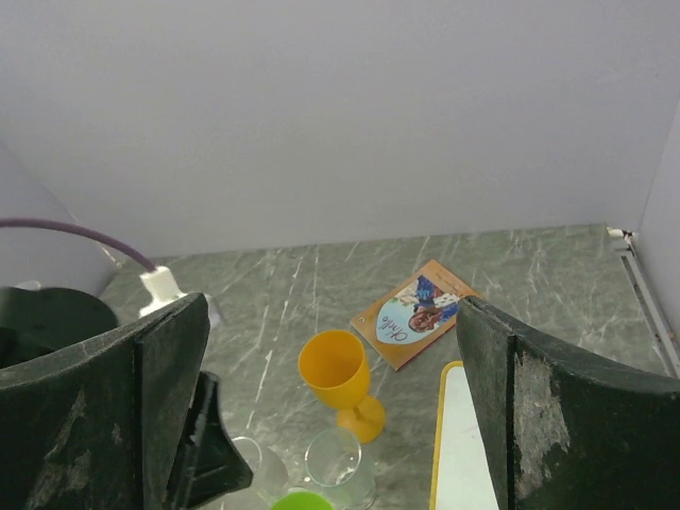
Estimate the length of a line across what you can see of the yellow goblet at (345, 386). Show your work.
Actual size ≈ 6.7 cm
Endpoints: (317, 396), (370, 379)
Size in pixels = √((370 - 317)² + (396 - 379)²) = 56 px
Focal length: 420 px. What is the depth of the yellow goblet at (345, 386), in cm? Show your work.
Distance = focal length · actual size / size in pixels = 420 · 6.7 / 56 = 50.2 cm
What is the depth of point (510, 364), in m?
0.10
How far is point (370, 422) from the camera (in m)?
0.60
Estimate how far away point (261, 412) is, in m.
0.66
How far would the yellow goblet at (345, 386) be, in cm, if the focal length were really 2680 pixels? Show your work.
Distance = focal length · actual size / size in pixels = 2680 · 6.7 / 56 = 320.6 cm
